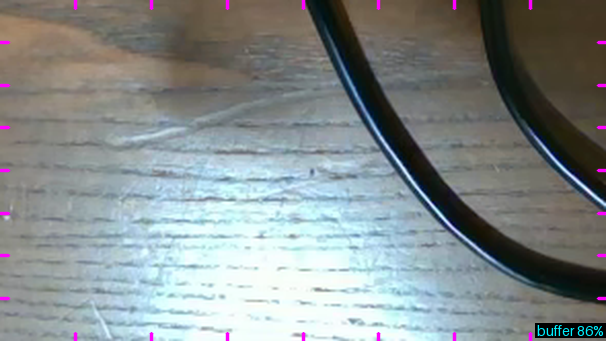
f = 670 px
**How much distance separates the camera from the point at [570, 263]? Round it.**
~14 centimeters

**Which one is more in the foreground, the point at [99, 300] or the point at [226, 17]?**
the point at [226, 17]

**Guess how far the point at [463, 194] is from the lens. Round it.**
~14 centimeters

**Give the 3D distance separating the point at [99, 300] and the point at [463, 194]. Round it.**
~9 centimeters

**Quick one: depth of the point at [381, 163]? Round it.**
~14 centimeters

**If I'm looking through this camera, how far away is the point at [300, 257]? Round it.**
~15 centimeters

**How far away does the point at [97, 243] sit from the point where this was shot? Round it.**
~15 centimeters

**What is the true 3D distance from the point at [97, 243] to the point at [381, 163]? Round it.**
~7 centimeters

